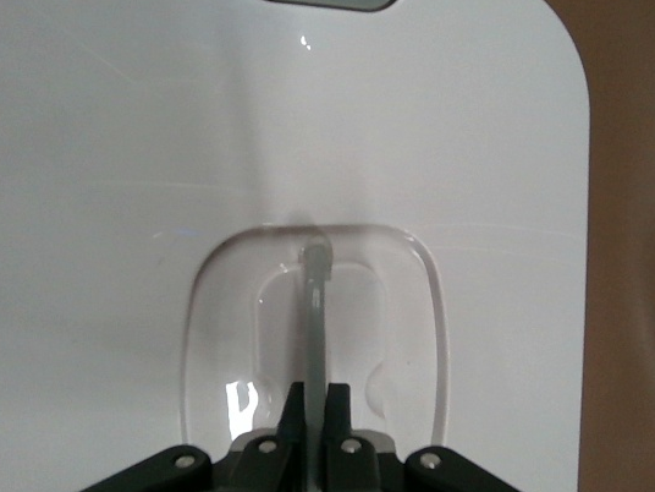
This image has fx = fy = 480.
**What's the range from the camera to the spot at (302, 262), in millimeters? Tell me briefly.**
About 174 mm from the camera.

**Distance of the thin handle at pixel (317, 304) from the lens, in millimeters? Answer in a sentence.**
The thin handle at pixel (317, 304) sits about 161 mm away.

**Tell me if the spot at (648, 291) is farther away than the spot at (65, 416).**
yep

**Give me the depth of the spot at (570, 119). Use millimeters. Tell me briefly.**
Roughly 180 mm from the viewpoint.

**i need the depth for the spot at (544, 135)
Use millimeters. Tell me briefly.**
About 179 mm from the camera.

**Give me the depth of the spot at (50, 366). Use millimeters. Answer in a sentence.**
The depth is 160 mm.

